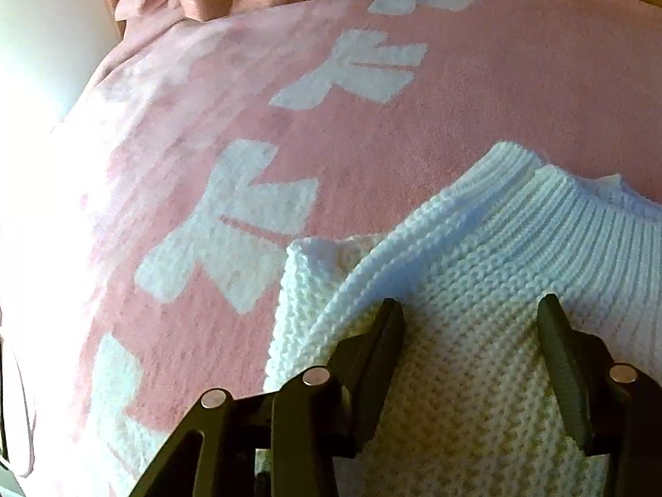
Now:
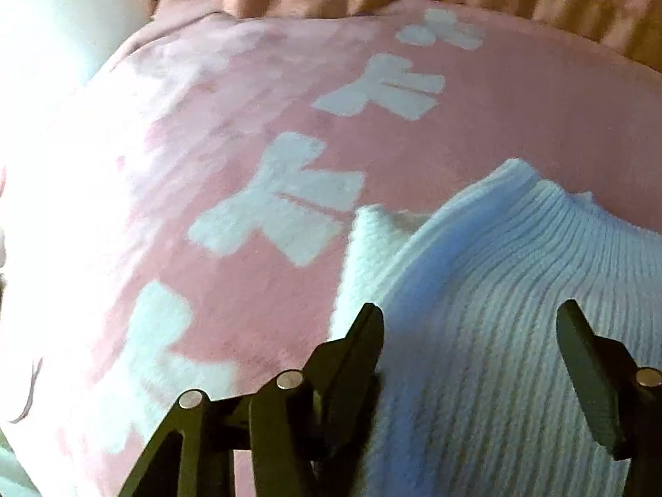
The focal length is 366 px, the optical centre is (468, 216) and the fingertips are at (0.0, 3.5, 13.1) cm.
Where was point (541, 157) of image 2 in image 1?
[552, 133]
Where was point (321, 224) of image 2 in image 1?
[265, 255]
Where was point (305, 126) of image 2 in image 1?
[259, 129]
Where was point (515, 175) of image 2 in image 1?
[504, 162]
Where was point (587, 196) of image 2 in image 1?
[614, 180]
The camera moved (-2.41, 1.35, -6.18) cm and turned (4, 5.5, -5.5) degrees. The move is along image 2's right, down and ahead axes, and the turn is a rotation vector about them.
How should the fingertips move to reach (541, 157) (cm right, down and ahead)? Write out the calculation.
Match in image 1: (552, 133)
Lens distortion: small
Without the rotation = (552, 133) rotated by (-4, -5.5, 5.5) degrees = (521, 167)
Disparity in x = 521 - 541 = -20 px
Pixels from centre = 521 - 468 = 53 px
Depth = (focal length · move right - pixels from centre · move ahead) / disparity = (366 · (-2.41) - 53 · (-6.18)) / (-20) = (-882.06 - (-327.54)) / (-20) = -554.52 / (-20) = 27.7 cm
Right of the camera ≈ 5.7 cm
Down from the camera ≈ -4.6 cm
Offset = (right, down, depth) - fingertips = (5.7, -4.6, 27.7) - (0.0, 3.5, 13.1) = (5.7, -8.1, 14.6) cm
Between the fingers? no
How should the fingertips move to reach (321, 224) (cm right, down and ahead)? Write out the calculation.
Match in image 1: (265, 255)
Lens distortion: too large to triangulate
Estimated depth ≈ 20.3 cm
Right of the camera ≈ -8.6 cm
Down from the camera ≈ 0.5 cm
Offset = (right, down, depth) - fingertips = (-8.6, 0.5, 20.3) - (0.0, 3.5, 13.1) = (-8.6, -3.0, 7.2) cm
Between the fingers? no
